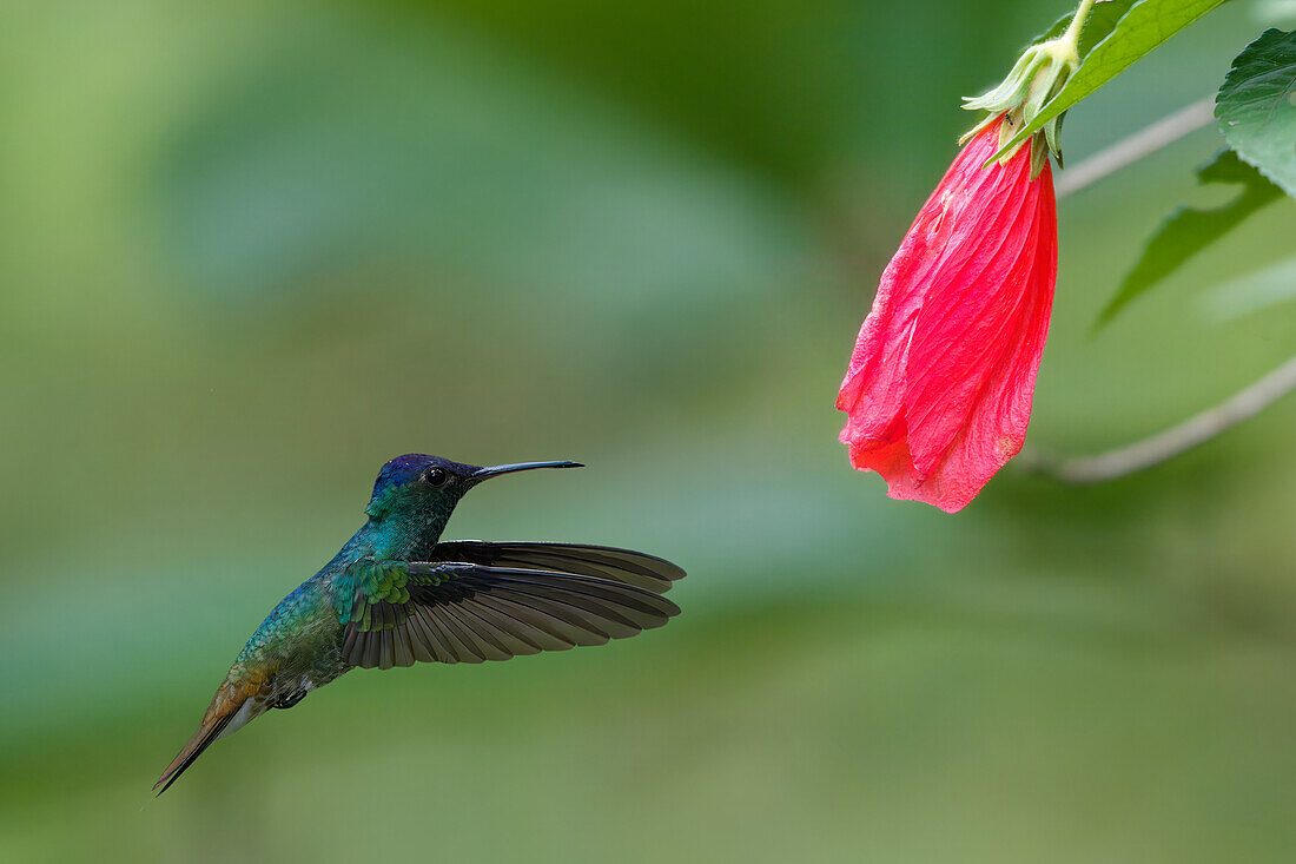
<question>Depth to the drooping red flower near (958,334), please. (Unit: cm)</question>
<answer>30 cm.</answer>
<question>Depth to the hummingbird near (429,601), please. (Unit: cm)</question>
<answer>36 cm.</answer>
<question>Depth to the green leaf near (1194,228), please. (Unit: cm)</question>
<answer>35 cm.</answer>
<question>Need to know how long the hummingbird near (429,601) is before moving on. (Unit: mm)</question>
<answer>110 mm.</answer>
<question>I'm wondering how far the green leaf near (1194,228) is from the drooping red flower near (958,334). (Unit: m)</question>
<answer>0.07 m.</answer>
